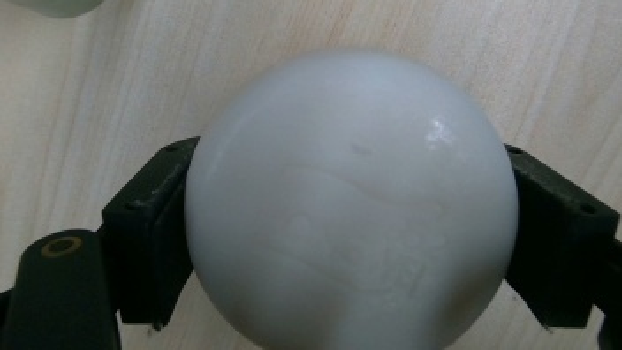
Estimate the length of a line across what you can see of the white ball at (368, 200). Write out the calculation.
Physical span ≈ 6.4 cm
Edges: (186, 200), (516, 200)
Apparent span = 516 − 186 = 330 px
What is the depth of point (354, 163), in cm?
6.7
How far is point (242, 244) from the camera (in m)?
0.071
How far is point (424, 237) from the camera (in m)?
0.068
